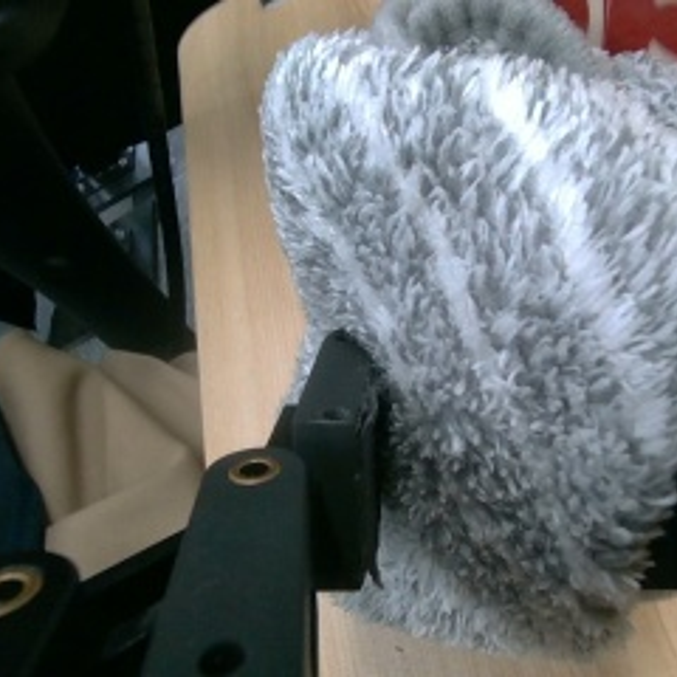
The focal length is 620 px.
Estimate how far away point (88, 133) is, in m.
1.334
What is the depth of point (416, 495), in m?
0.090
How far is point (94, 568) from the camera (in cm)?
21.1
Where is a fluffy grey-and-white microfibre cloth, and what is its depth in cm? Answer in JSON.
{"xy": [576, 218], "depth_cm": 7.0}
